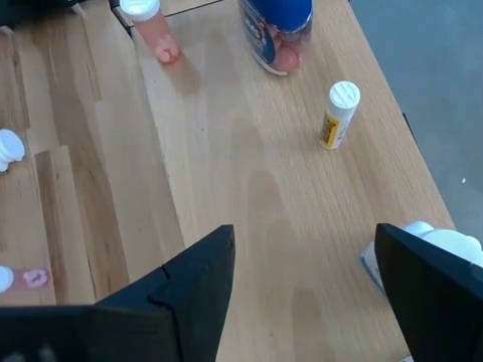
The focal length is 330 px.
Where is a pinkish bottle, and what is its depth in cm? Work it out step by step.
Pixel: (150, 31)
Opposite edges: (141, 35), (164, 19)
Span in the image = √((164 − 141)² + (35 − 19)²) = 28 px
True span ≈ 2.2 cm
Distance = focal length × true span / span in the image = 330 × 2.2 / 28 = 25.9 cm
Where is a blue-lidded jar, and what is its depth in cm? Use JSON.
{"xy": [276, 19], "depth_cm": 20.7}
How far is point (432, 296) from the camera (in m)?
0.07
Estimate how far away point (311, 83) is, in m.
0.27
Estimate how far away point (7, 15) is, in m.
0.45
